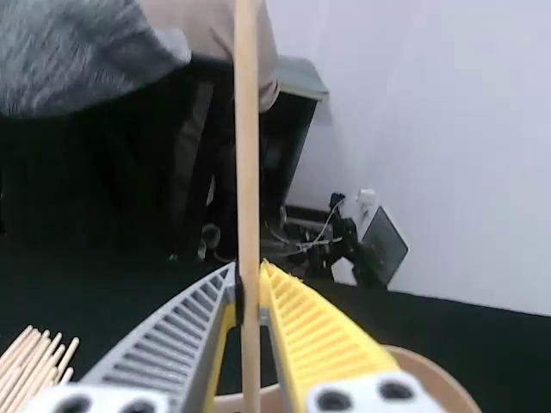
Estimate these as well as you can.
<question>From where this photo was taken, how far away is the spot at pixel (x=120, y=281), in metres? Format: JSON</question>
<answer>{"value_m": 0.443}</answer>
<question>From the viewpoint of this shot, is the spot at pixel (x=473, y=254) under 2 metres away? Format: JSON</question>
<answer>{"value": true}</answer>
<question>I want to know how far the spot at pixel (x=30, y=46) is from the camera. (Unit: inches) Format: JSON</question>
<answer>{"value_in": 16.4}</answer>
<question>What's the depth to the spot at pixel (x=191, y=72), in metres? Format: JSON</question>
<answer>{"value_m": 0.578}</answer>
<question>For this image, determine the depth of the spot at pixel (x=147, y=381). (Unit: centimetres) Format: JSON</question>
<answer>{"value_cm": 7.8}</answer>
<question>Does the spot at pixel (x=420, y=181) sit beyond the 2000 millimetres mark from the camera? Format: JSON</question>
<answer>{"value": false}</answer>
